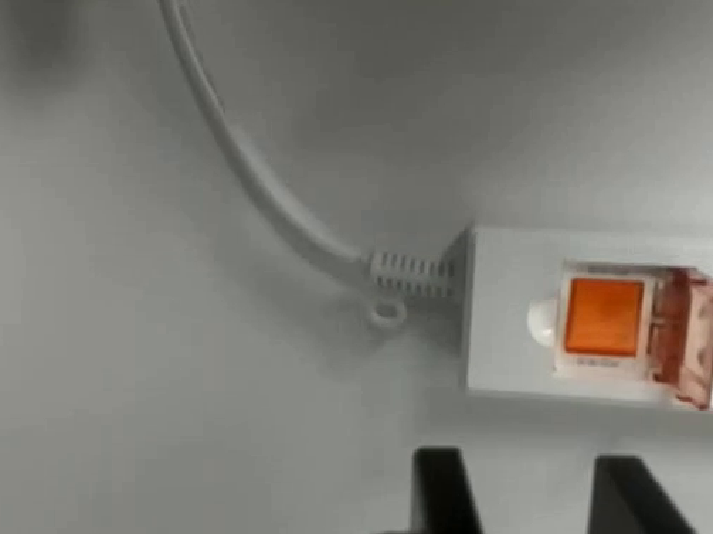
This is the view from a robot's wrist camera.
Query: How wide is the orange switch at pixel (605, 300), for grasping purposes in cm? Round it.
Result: 2
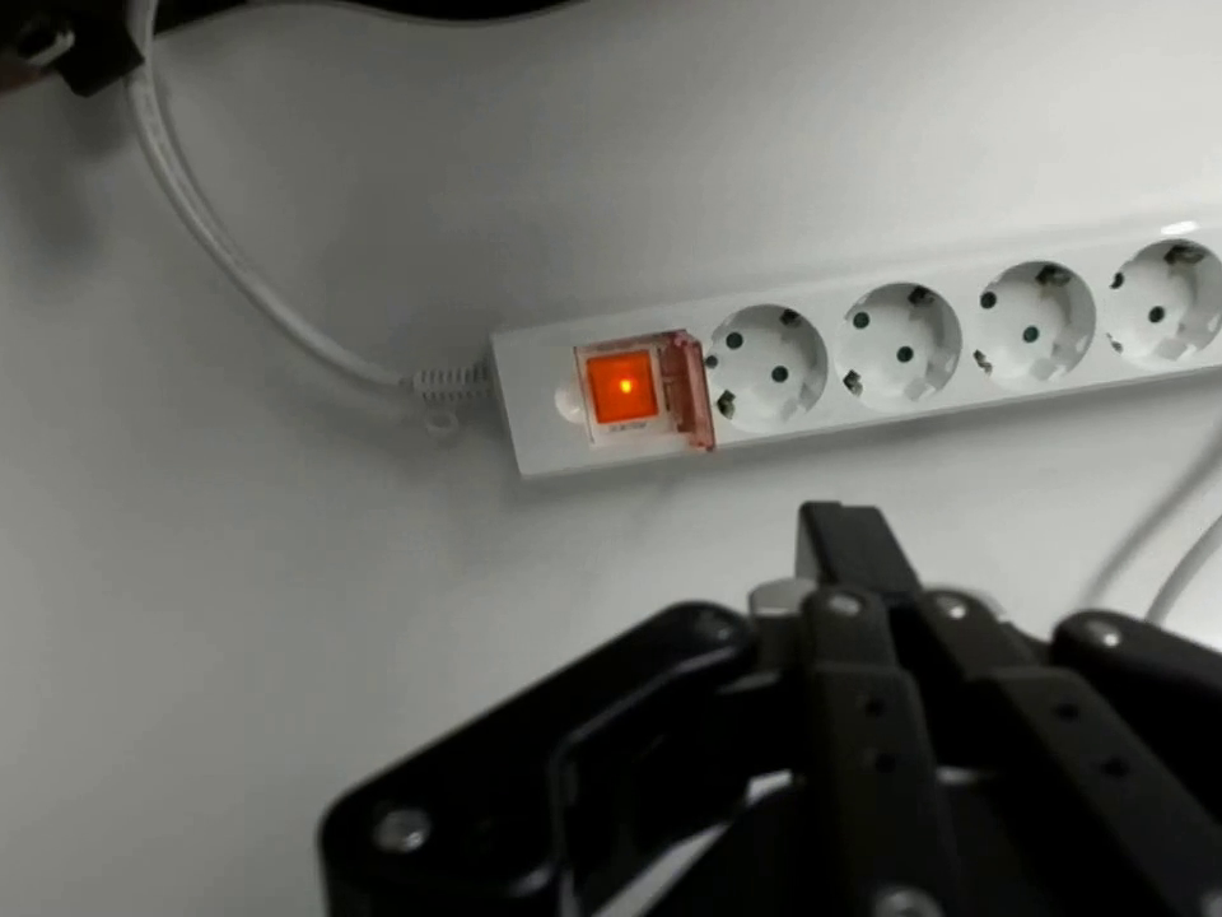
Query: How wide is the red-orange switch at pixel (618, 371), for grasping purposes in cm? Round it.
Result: 2
